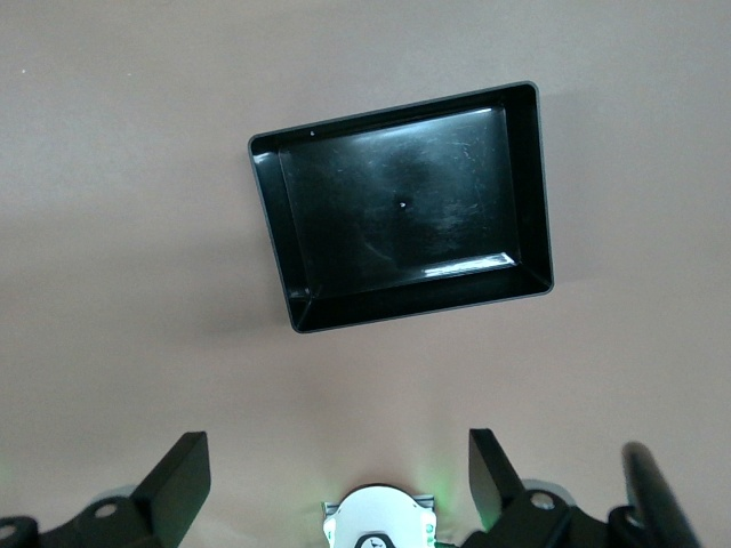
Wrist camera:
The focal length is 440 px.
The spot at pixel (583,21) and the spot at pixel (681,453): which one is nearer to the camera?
the spot at pixel (583,21)
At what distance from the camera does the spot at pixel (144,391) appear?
690 mm
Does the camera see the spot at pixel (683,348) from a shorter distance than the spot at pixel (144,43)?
nope
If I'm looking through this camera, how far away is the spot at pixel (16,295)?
651 mm
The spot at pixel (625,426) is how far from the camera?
679 mm
